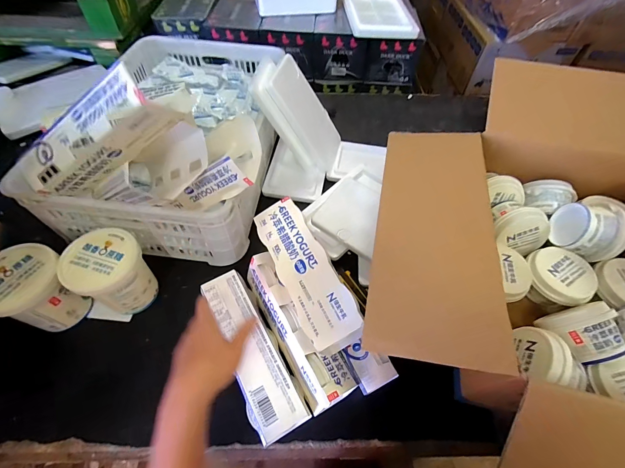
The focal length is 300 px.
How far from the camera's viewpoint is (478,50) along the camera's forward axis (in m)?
1.268

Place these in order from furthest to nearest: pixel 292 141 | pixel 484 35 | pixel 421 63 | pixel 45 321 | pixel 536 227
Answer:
pixel 421 63
pixel 484 35
pixel 292 141
pixel 45 321
pixel 536 227

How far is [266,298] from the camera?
538mm

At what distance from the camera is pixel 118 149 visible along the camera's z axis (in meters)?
0.489

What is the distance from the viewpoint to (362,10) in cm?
109.5

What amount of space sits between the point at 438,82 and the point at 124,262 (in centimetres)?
169.0

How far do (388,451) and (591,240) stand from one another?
42.8cm

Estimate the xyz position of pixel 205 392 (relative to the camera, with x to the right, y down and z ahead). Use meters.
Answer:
(-0.113, 0.168, 0.319)

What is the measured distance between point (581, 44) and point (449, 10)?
62.5 cm

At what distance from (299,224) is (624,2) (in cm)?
153.9

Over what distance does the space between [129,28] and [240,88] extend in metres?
0.582

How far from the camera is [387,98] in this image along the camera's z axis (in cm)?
101.4

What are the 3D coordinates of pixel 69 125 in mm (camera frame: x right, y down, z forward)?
(-359, -161, 445)

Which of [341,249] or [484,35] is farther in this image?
[484,35]

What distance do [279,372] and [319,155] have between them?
507 mm

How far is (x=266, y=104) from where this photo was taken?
0.641m

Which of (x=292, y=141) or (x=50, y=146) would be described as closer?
(x=50, y=146)

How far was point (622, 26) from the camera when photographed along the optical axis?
1.153m

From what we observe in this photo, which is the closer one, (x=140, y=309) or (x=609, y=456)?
(x=609, y=456)

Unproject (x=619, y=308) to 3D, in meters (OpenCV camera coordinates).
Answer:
(0.408, 0.099, 0.402)

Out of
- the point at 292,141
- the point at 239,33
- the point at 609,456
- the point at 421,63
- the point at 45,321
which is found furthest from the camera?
the point at 421,63

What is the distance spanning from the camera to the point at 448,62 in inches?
60.58

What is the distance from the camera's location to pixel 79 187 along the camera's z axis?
53.6 centimetres
